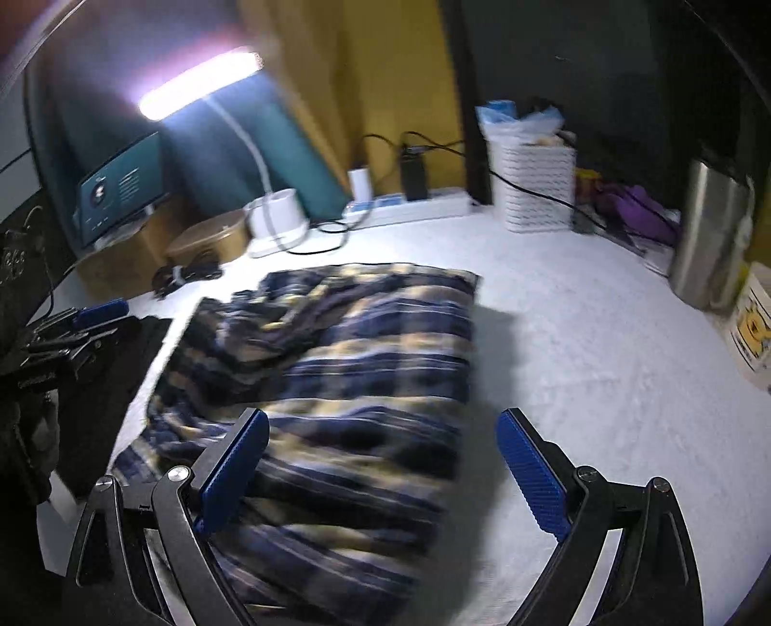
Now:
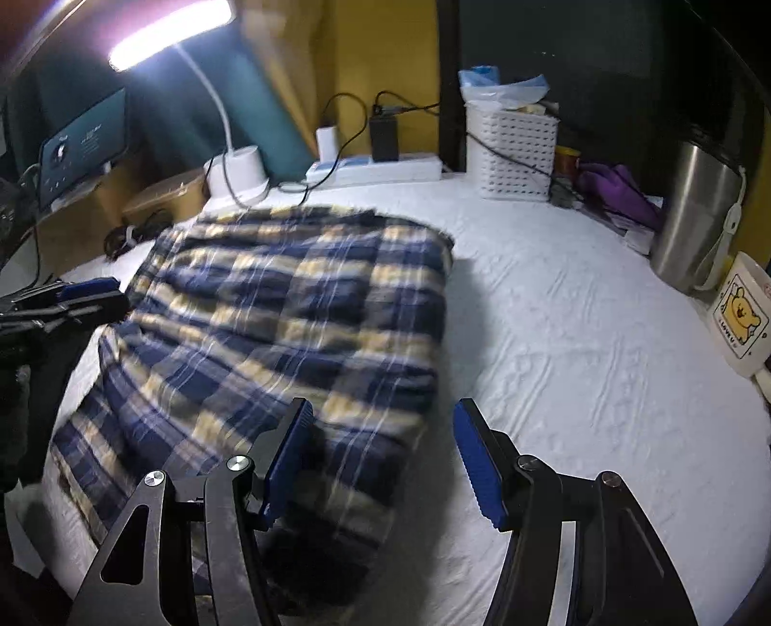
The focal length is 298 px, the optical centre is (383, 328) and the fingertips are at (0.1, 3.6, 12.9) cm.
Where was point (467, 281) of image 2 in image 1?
[496, 319]
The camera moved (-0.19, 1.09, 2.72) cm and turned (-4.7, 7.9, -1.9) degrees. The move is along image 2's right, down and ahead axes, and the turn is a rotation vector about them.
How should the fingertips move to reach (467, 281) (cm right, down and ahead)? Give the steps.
In image 1: (496, 319)
Lens distortion: too large to triangulate
Estimated depth ≈ 21.9 cm
Right of the camera ≈ 6.4 cm
Down from the camera ≈ -3.6 cm
From the fingertips = (right, down, depth) - fingertips = (6.4, -3.6, 21.9) - (0.1, 3.6, 12.9) = (6.3, -7.2, 9.0) cm
Would closing now pinch that exact spot? no
